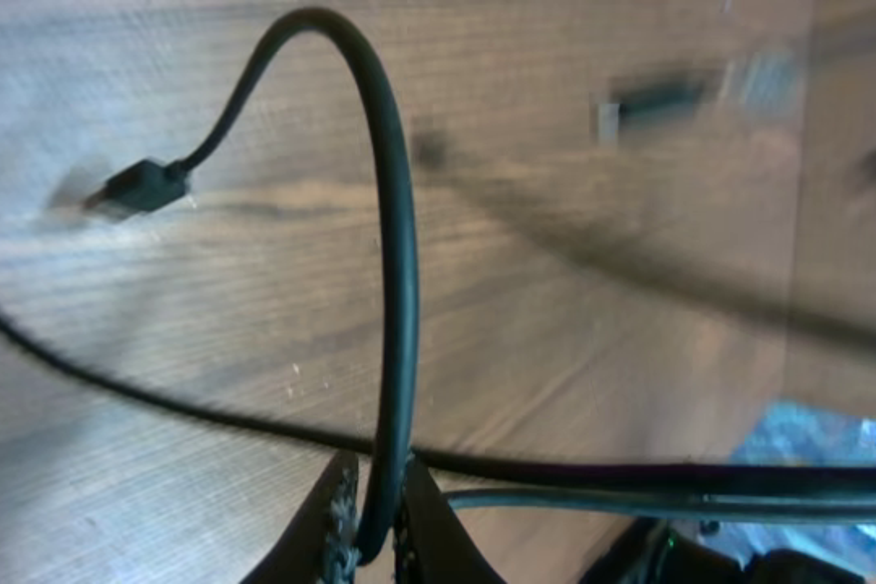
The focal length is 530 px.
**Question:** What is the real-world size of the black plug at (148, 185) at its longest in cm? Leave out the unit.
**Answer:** 3.5

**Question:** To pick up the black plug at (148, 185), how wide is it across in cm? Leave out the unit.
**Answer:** 1.8

